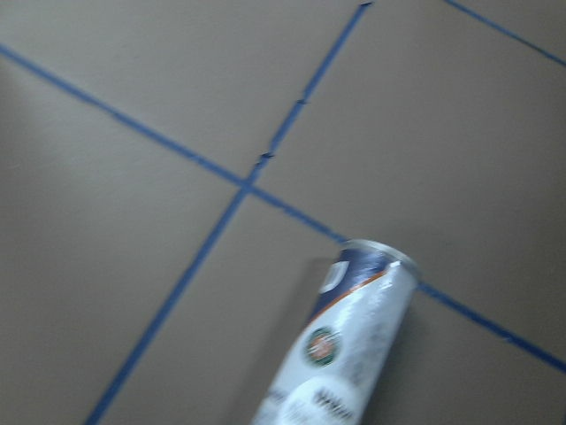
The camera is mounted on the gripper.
which is nearer, the surface at column 49, row 289 or the surface at column 363, row 218
(a) the surface at column 363, row 218
(b) the surface at column 49, row 289
(b)

How far off is the surface at column 34, row 288 from whoever took this picture?
(a) 36 cm
(b) 72 cm
(a)

please estimate depth for the surface at column 116, row 148
(a) 28 cm
(b) 42 cm
(b)

Range to the surface at column 117, row 75?
(a) 45 cm
(b) 25 cm
(a)

How far is the surface at column 455, row 272 from where the picture was taken?
(a) 43 cm
(b) 22 cm
(a)

The surface at column 465, row 336 is less than 60 cm from camera, true?
(a) Yes
(b) No
(a)

